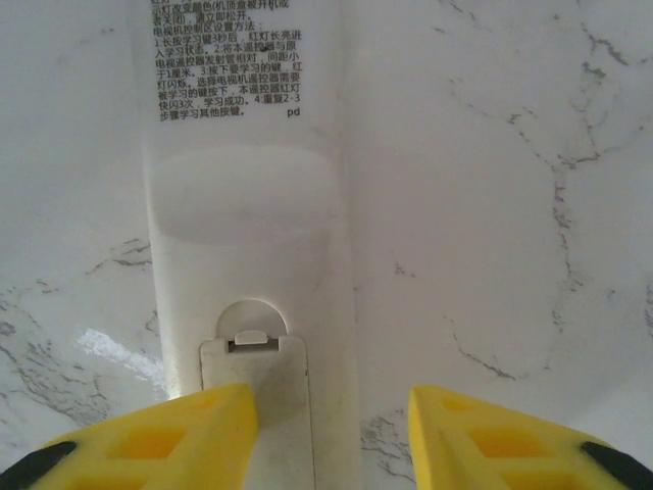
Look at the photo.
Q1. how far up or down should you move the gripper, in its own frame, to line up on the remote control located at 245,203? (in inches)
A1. Up by 1.7 inches

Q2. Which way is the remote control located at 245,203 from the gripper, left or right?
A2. Left

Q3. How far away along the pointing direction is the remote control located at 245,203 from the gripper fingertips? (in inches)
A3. 0.7 inches

